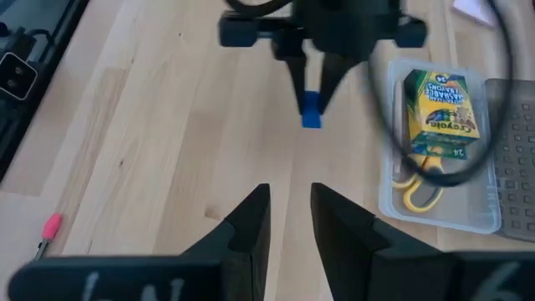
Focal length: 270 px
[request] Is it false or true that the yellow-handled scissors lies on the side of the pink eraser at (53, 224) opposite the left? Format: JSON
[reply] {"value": "true"}
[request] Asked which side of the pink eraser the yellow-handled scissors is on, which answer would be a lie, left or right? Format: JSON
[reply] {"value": "left"}
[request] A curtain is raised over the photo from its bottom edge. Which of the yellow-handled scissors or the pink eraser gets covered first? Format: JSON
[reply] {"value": "the pink eraser"}
